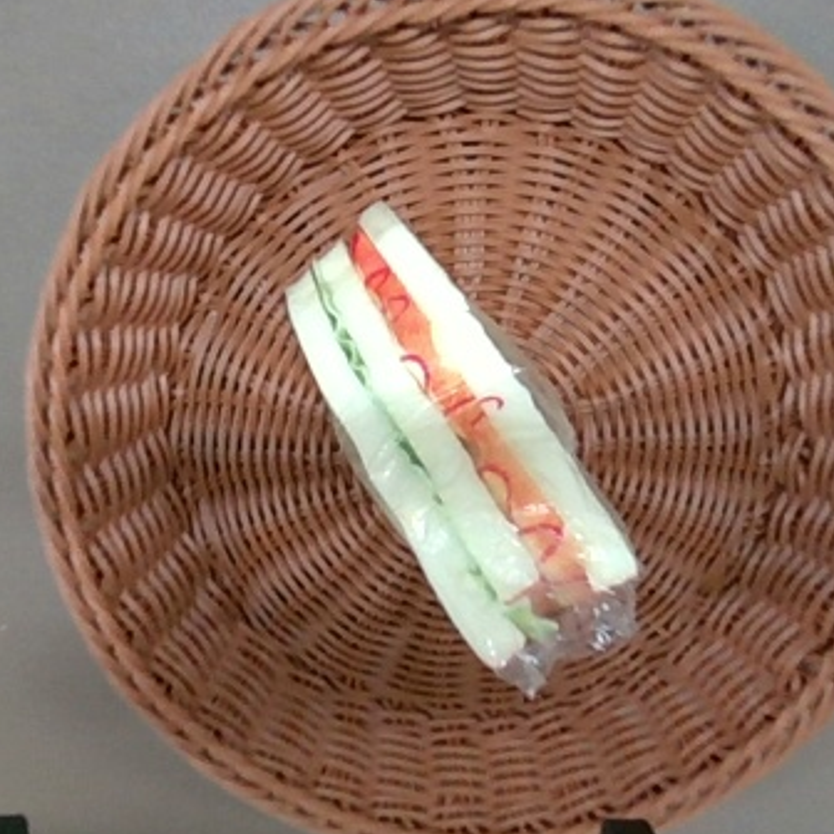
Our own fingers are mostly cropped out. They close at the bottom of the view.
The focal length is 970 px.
left or right from the fingertips to the sandwich	right
the basket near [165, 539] fingertip range	20.5 centimeters
camera depth of the sandwich	25.9 centimeters
Up or down in image to aim the gripper at the sandwich	up
